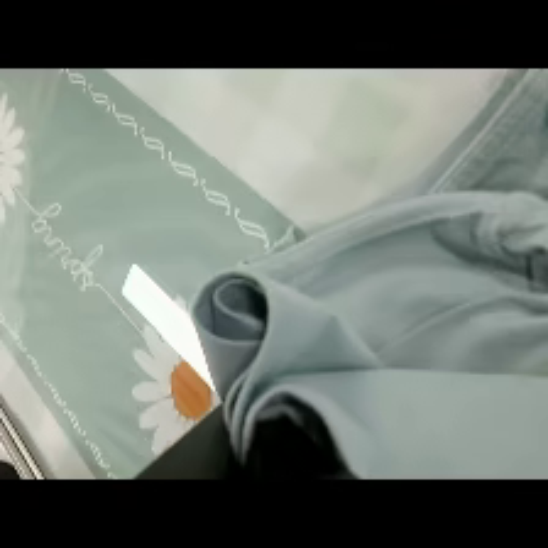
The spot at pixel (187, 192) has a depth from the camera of 15.3in.
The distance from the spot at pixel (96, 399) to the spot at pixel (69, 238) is 5.6in.
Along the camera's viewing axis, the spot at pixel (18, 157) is 21.0in out.
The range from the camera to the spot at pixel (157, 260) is 16.2in.
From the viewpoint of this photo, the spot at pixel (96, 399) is 18.8in away.
